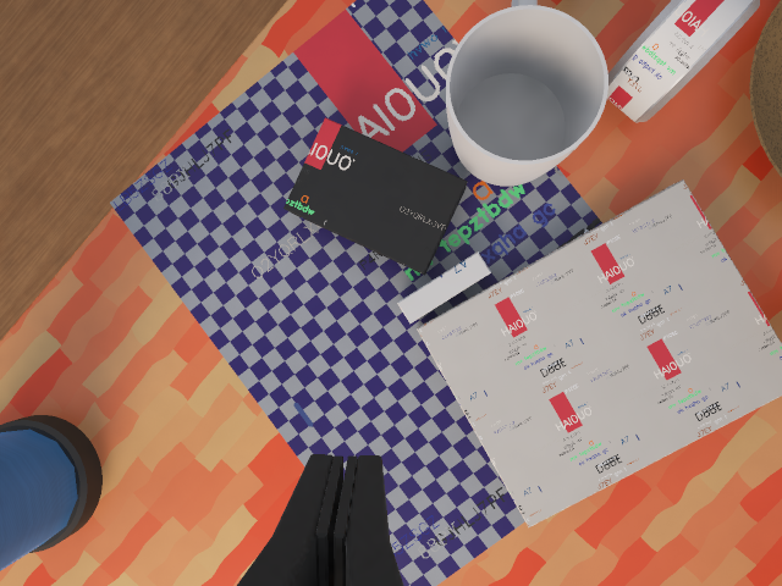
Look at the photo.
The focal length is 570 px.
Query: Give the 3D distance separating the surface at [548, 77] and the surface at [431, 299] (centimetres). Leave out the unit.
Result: 15.7
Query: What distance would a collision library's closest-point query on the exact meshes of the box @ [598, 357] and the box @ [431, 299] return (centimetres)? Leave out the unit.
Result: 0.5
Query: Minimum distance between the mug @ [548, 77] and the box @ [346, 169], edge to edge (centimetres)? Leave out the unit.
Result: 0.8
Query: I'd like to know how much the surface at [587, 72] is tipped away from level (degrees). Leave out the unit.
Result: 88
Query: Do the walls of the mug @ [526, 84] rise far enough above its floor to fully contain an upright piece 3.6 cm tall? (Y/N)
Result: Y
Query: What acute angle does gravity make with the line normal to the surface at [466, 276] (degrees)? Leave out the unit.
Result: 0
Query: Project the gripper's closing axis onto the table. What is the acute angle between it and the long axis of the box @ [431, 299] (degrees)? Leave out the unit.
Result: 33
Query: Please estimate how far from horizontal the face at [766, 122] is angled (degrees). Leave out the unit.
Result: 33
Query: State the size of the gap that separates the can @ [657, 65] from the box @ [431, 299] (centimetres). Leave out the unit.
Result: 11.8
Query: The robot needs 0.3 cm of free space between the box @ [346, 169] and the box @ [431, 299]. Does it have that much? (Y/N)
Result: Y
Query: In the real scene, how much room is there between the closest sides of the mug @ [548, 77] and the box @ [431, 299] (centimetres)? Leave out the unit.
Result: 4.5
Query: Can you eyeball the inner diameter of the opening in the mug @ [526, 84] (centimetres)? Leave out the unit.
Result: 7.8
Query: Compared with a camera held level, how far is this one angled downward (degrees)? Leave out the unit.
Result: 85
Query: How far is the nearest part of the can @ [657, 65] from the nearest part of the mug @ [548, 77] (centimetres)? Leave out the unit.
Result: 1.2
